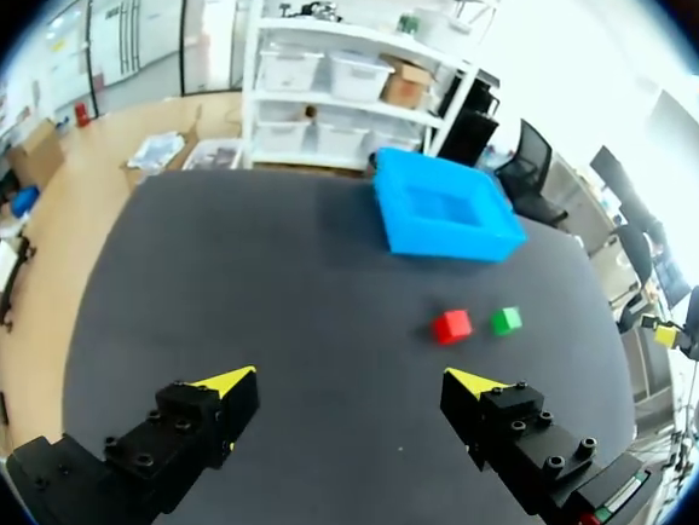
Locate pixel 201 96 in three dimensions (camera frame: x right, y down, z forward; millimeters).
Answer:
(-1612, -1860, 2011)

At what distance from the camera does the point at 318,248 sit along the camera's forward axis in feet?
1.033

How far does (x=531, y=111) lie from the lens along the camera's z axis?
1533mm

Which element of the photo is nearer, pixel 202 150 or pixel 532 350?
pixel 532 350

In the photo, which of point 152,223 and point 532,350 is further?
point 532,350

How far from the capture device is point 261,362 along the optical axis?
217 mm

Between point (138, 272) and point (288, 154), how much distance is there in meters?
1.354

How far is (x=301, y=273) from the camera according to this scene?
28.5cm

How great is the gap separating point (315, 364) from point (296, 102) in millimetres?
1417

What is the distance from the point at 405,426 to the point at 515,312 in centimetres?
22.1

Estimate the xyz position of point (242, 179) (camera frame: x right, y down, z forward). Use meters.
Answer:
(-0.163, -0.129, 0.353)

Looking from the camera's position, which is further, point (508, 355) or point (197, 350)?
point (508, 355)

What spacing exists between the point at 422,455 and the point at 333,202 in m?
0.351

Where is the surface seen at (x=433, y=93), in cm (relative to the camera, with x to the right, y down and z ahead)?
(56.7, -116.2, 140.0)

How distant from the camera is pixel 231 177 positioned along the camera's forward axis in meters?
0.351

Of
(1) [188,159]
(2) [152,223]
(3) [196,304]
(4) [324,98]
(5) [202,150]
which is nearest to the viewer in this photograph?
(3) [196,304]

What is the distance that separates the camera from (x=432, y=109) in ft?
4.287

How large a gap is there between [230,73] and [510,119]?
3.090m

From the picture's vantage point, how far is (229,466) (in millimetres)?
150

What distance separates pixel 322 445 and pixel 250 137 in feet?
4.906

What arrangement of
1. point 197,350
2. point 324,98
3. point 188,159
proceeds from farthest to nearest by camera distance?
point 188,159
point 324,98
point 197,350

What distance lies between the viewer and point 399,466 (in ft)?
0.620

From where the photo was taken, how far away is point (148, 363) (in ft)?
0.584
